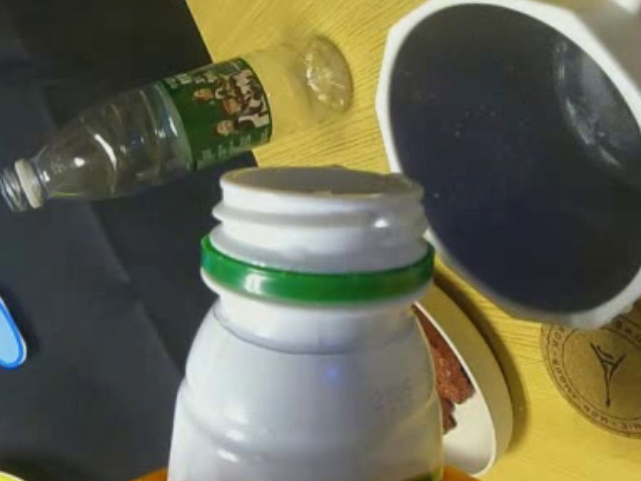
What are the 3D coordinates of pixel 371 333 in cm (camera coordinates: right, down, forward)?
(0.8, 1.8, 8.9)

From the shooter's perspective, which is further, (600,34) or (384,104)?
(384,104)

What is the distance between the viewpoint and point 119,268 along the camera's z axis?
0.608 metres

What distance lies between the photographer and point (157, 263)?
620 mm

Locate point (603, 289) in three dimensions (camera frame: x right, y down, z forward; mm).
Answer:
(57, 11, 100)

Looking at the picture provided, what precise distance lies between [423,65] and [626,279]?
69mm

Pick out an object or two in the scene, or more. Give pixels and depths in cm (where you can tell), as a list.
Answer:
- white plate (484, 403): 32.4 cm
- white cup (578, 142)
- clear plastic water bottle (167, 126)
- white juice bottle (304, 426): 8.6 cm
- round brown coaster (618, 374): 23.9 cm

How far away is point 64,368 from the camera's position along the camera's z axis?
1.918 feet

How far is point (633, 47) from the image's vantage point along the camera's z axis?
71 mm

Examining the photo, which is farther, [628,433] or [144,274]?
[144,274]

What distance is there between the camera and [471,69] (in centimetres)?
12.3

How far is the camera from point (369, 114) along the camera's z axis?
0.331m

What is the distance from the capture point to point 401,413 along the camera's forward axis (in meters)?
0.092

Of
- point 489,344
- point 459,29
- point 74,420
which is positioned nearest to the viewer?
point 459,29

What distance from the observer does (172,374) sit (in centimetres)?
61.6

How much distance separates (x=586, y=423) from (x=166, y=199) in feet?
1.691

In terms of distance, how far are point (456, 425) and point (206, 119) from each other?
0.313 m

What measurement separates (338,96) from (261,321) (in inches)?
10.40
